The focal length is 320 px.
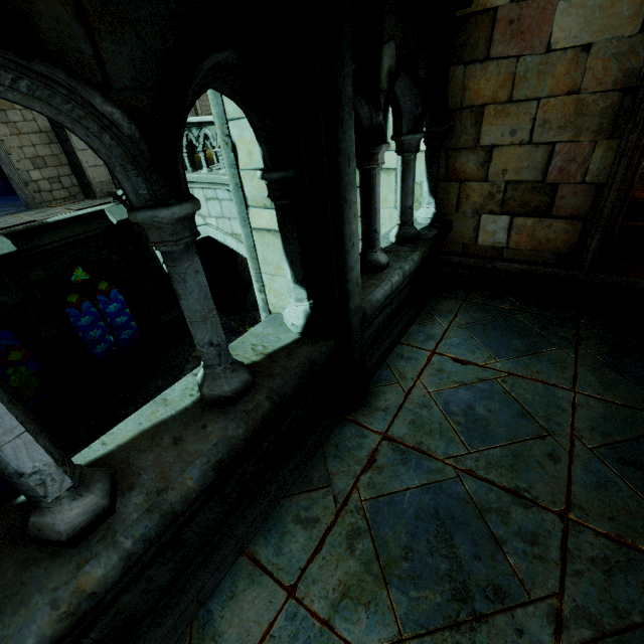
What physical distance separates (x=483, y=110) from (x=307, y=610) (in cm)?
543

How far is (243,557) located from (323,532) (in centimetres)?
57

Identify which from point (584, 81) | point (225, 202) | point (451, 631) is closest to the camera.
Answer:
point (451, 631)

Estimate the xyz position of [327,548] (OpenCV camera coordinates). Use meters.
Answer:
(0.04, 1.56, 2.21)

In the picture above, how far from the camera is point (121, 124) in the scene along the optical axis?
1257mm

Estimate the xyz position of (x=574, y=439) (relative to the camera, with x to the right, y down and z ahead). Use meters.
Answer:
(2.12, 0.99, 2.71)

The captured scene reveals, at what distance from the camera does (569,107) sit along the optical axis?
3.70m

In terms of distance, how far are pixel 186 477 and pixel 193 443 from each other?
0.21m

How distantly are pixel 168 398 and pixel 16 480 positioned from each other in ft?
3.05

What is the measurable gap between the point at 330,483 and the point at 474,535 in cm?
106

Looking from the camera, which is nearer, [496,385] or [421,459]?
[421,459]

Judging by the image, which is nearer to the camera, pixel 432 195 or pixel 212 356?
pixel 212 356

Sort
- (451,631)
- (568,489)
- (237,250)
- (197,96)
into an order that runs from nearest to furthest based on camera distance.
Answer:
(197,96) < (451,631) < (568,489) < (237,250)

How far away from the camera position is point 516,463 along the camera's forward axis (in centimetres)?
259

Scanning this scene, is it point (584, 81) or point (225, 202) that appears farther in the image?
point (225, 202)

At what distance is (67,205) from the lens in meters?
11.1

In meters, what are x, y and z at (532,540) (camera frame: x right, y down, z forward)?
(1.40, 1.45, 2.13)

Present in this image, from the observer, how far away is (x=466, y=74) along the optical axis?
4.07 m

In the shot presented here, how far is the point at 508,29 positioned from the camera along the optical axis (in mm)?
3664

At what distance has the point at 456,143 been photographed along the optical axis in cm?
449

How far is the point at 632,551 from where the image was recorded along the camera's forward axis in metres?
2.03

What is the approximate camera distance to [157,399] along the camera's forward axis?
2.23 m

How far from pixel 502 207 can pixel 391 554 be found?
14.8 feet
